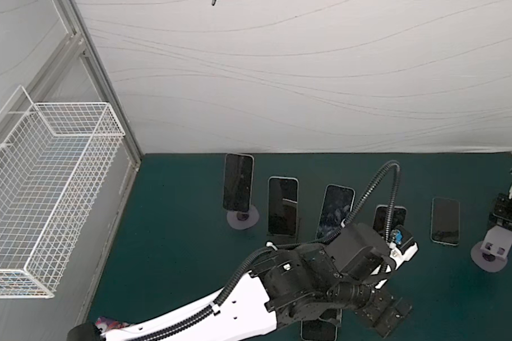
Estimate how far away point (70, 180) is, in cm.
64.8
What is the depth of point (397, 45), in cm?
99.0
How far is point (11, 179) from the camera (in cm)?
71.7
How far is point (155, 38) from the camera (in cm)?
98.6
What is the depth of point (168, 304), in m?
0.453
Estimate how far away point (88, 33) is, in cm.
96.4
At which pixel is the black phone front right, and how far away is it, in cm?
(446, 230), 106.5 cm
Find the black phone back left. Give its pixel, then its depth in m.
(236, 197), 1.023 m
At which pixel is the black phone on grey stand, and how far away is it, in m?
(339, 196), 0.974 m
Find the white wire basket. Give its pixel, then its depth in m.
(5, 228), 0.687 m
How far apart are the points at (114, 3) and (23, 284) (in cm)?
67.8
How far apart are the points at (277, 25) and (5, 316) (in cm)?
80.3
